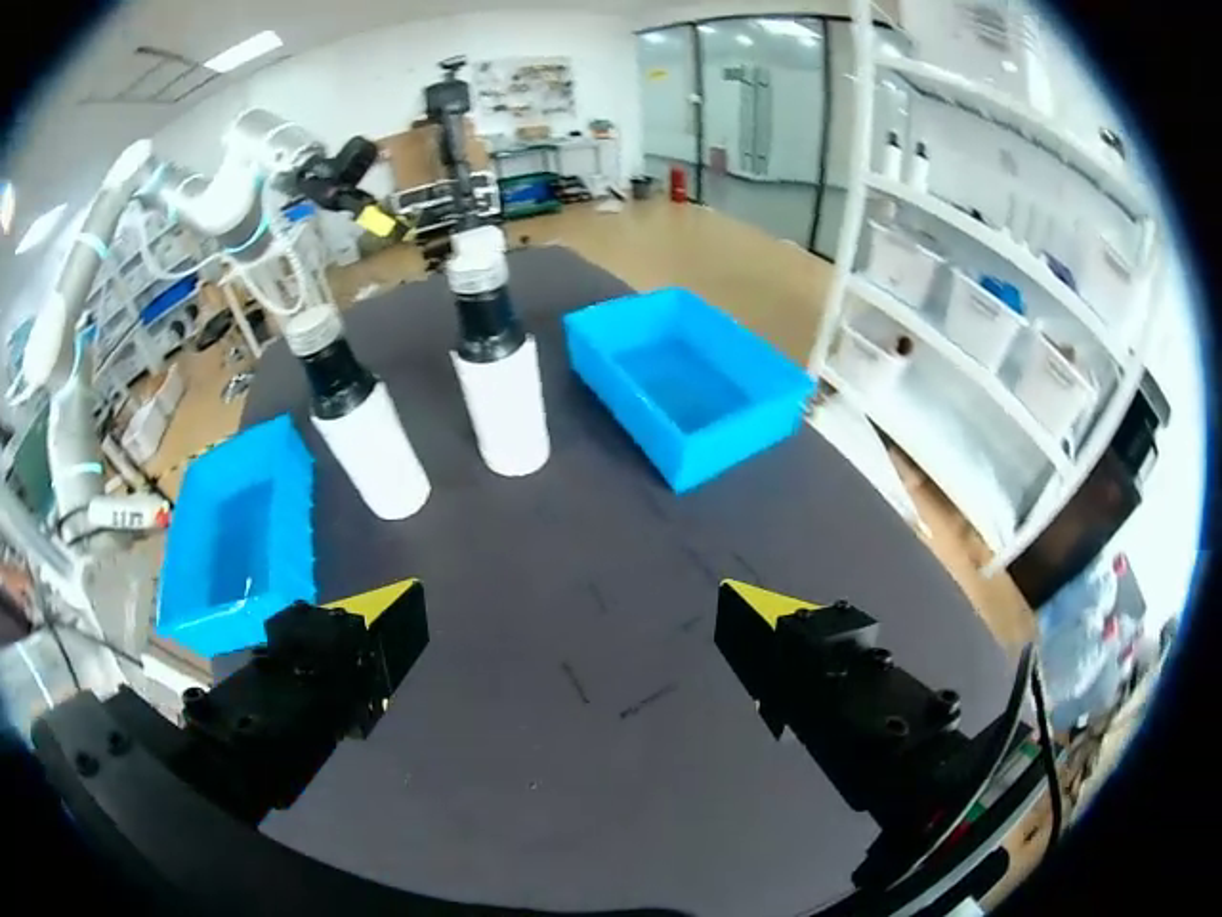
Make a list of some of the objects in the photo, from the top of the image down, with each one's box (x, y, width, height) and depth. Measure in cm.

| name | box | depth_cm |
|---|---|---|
| red fire extinguisher | [670, 166, 19, 37] | 376.5 |
| white storage bin | [863, 222, 80, 86] | 97.1 |
| white bottle | [447, 225, 103, 253] | 28.4 |
| blue plastic bin | [563, 288, 250, 205] | 44.2 |
| white bottle | [284, 306, 148, 214] | 25.3 |
| white storage bin | [829, 325, 80, 72] | 122.4 |

